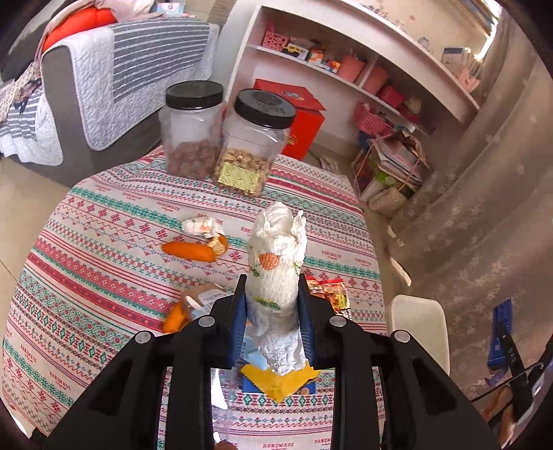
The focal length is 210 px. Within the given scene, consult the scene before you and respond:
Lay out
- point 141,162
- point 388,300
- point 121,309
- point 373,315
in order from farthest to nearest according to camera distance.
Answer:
point 388,300, point 141,162, point 373,315, point 121,309

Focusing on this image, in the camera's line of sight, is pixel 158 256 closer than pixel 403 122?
Yes

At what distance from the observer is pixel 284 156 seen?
465 millimetres

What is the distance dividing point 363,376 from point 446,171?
2.940 feet

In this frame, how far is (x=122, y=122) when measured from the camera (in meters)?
0.41

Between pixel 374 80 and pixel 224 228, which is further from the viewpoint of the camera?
pixel 374 80

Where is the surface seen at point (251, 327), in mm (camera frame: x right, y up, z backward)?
(-11, -51, -102)

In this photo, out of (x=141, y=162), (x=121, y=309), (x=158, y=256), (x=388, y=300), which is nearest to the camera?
(x=121, y=309)

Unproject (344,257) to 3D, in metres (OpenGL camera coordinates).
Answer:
(0.130, -0.052, -0.368)

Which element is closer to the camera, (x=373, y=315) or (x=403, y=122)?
(x=373, y=315)

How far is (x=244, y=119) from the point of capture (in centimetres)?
25.6

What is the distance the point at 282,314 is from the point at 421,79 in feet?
2.78

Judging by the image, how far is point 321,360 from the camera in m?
0.06

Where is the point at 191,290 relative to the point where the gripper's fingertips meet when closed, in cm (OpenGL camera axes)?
(-8.9, -3.3, -8.6)

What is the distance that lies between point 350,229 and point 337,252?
0.244 ft

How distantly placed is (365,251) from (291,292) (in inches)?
13.66

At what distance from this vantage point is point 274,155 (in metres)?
0.31

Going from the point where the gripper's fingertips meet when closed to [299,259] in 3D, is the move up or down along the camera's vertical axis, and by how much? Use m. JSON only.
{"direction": "up", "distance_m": 0.020}

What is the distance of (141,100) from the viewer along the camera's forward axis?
44.6 cm

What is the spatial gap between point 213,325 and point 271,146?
266 mm

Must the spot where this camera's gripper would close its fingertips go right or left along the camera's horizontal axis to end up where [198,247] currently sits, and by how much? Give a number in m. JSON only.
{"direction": "left", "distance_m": 0.097}

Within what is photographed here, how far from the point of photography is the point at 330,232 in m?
0.39

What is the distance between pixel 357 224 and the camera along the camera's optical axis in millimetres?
432

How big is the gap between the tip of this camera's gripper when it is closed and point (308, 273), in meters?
0.20

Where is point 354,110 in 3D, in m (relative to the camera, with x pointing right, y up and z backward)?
(0.453, 0.651, -0.980)

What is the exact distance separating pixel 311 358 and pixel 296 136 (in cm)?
84.5

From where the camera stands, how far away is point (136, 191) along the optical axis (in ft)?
1.02
